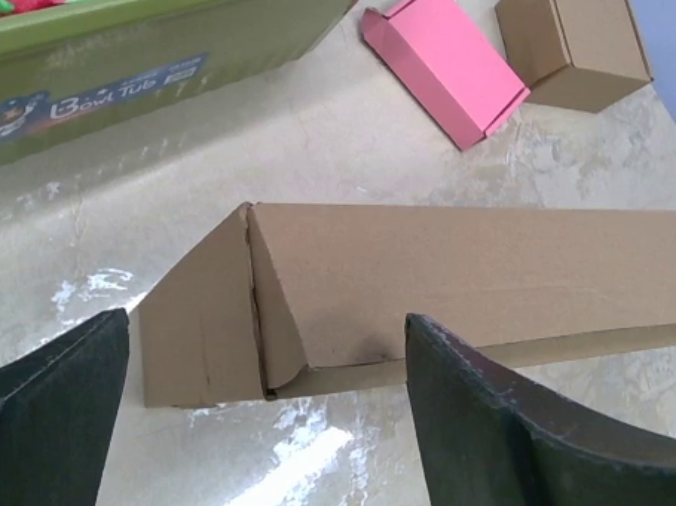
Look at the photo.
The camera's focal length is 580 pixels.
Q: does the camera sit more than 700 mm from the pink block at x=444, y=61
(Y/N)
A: N
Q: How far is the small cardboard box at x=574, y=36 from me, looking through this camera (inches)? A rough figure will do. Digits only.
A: 20
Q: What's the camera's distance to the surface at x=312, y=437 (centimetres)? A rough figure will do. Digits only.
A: 36
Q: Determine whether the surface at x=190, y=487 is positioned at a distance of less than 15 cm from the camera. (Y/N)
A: N
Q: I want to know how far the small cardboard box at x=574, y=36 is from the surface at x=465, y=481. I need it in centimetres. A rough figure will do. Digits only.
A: 49
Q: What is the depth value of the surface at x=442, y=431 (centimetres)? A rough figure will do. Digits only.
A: 11
